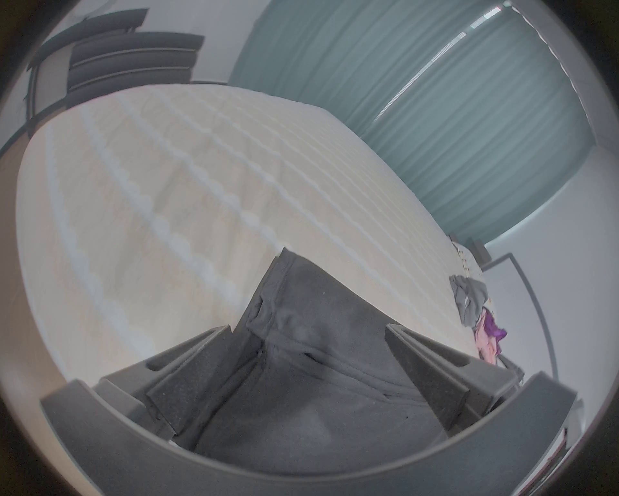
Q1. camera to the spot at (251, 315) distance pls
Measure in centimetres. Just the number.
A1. 11.8

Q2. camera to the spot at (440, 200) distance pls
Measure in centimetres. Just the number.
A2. 127.1

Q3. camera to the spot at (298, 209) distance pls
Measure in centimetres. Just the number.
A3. 23.7

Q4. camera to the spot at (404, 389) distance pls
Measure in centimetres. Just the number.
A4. 16.3

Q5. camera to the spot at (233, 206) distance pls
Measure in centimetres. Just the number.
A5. 17.9

